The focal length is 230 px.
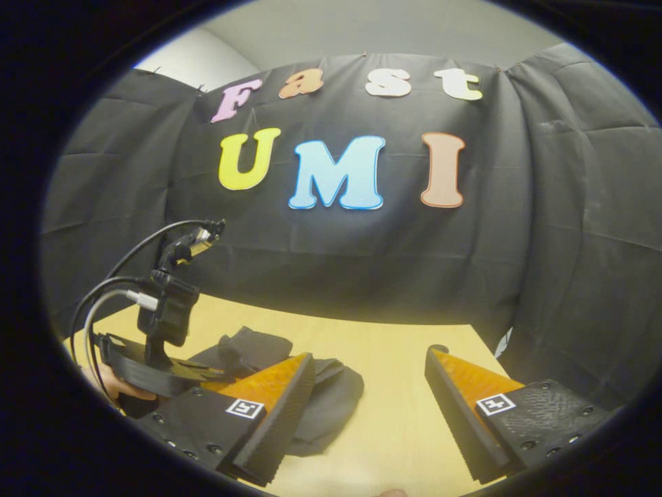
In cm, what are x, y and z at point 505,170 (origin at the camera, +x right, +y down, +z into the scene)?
(64.0, -36.2, 62.9)

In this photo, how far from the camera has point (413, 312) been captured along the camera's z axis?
76.4cm

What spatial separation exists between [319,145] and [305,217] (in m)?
0.331

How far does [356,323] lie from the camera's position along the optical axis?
26.19 inches

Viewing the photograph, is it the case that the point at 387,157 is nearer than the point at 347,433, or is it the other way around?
the point at 347,433

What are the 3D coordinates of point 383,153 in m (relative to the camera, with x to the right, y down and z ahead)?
(0.177, -0.399, 0.754)

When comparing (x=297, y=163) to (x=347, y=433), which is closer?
(x=347, y=433)

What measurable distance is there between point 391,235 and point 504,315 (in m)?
0.575

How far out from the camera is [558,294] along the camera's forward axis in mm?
418

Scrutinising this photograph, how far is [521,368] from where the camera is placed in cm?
45.4

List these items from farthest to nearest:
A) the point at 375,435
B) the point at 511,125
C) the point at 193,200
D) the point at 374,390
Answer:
the point at 193,200, the point at 511,125, the point at 374,390, the point at 375,435

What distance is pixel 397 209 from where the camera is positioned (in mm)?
746

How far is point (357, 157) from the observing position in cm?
77.7

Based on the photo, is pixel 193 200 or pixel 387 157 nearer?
pixel 387 157

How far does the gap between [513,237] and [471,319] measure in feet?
1.276

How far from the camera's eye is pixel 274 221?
895 mm

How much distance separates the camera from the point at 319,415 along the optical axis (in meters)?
0.259

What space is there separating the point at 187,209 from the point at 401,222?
108.9 centimetres

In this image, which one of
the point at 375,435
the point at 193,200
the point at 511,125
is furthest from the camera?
the point at 193,200

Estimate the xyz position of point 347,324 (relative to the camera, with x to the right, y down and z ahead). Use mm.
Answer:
(46, 261, 655)

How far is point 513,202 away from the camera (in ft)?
2.065

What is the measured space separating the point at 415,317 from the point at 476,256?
13.48 inches

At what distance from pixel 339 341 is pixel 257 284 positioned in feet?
1.697
